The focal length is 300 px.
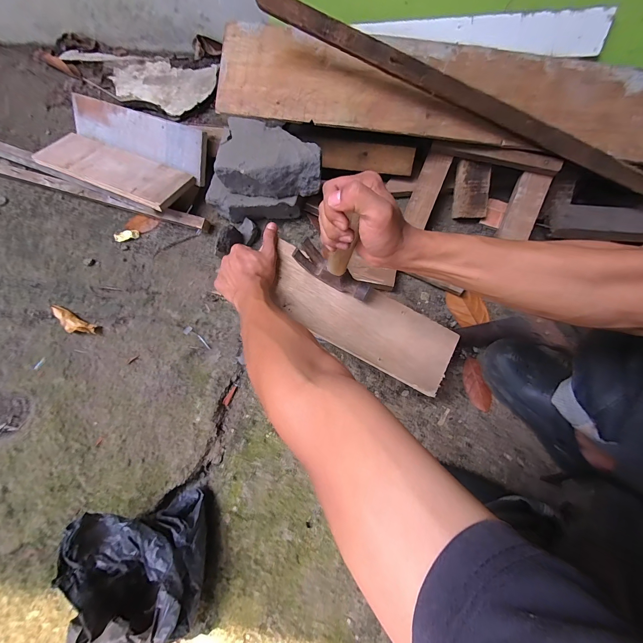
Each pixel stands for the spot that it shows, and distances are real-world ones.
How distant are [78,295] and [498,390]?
2.888 feet

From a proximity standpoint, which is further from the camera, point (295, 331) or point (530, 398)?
point (530, 398)

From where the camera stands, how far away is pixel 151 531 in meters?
0.456

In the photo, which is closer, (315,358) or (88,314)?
(315,358)

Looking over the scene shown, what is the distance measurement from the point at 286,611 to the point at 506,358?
1.852 ft

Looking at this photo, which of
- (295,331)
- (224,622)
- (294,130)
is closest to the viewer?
(295,331)

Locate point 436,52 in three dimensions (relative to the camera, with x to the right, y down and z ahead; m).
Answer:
(0.215, -0.504, 0.571)

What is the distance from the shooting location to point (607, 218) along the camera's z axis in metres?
0.610

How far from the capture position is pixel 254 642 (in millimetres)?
494

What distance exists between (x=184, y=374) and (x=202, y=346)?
6.5 centimetres

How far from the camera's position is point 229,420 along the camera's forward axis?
1.997 ft

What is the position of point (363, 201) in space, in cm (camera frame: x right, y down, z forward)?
(3.6, -10.4, 26.4)

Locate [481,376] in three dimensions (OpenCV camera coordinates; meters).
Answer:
(0.311, 0.107, 0.591)

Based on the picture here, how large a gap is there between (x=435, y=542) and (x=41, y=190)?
1003mm

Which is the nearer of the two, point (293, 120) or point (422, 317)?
point (422, 317)

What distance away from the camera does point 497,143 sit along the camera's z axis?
1.877 ft

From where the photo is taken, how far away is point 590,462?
504 mm

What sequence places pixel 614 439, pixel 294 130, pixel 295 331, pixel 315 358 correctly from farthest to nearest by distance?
pixel 294 130 → pixel 614 439 → pixel 295 331 → pixel 315 358

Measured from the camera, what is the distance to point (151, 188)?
62.8cm

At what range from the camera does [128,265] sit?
0.677m

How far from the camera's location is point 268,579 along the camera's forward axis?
51.3 centimetres

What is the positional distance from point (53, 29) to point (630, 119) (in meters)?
1.361

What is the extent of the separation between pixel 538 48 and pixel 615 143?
0.771 feet
